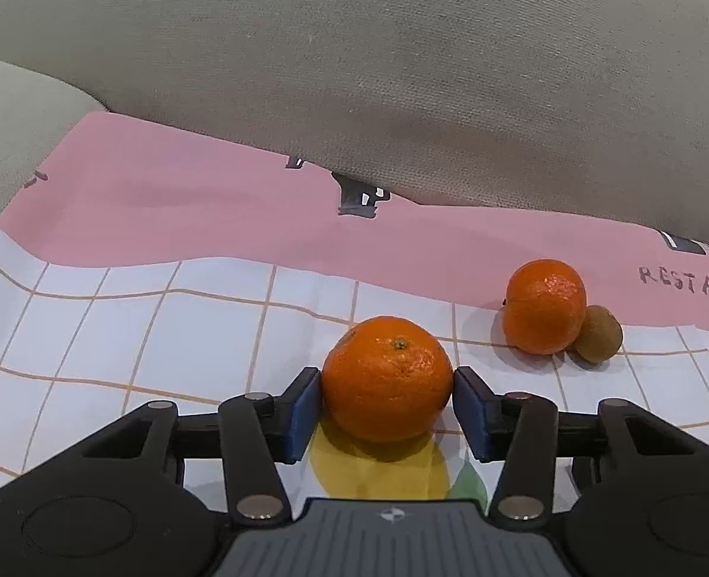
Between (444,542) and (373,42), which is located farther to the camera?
(373,42)

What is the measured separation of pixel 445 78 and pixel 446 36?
0.103 feet

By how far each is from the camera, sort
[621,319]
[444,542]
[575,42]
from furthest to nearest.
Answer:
[575,42] > [621,319] > [444,542]

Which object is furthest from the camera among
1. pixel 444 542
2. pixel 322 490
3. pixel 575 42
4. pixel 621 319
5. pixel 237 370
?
pixel 575 42

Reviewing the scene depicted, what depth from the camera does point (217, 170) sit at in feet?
0.893

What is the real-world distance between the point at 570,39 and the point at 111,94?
1.180ft

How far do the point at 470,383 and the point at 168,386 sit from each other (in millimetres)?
115

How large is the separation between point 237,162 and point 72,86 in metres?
0.185

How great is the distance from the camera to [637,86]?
262 mm

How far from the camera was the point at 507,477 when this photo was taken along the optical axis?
0.068m

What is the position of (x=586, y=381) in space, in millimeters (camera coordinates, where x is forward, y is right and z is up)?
(188, 110, -46)

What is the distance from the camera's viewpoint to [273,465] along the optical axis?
7.5 centimetres

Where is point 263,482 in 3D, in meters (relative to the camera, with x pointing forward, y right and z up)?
(0.070, -0.016, -0.033)

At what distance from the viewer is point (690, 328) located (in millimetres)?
219

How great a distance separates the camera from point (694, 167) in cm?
28.2

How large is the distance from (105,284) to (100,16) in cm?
24.0

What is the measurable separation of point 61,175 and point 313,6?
20.6 centimetres

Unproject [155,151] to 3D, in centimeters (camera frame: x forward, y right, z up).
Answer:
(27.4, -13.9, 9.2)

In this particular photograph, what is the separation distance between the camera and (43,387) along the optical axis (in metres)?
0.163

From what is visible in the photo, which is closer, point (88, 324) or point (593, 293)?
point (88, 324)

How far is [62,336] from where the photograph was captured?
18.3 centimetres

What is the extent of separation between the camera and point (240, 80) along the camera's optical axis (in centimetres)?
28.7

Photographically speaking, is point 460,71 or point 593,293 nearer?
point 593,293
